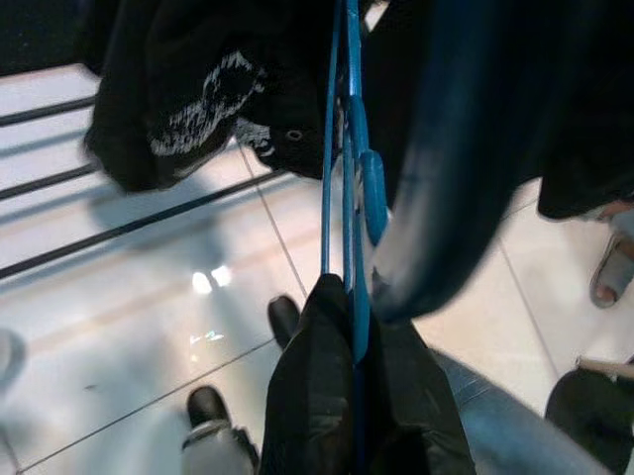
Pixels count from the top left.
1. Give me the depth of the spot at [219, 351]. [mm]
Somewhere near 760 millimeters.
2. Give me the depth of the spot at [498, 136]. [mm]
Somewhere near 71 millimeters.
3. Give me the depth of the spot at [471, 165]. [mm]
Somewhere near 73 millimeters.
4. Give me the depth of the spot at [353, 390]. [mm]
Somewhere near 68 millimeters.
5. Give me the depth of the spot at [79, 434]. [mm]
Somewhere near 669 millimeters.
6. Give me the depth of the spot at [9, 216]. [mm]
Somewhere near 665 millimeters.
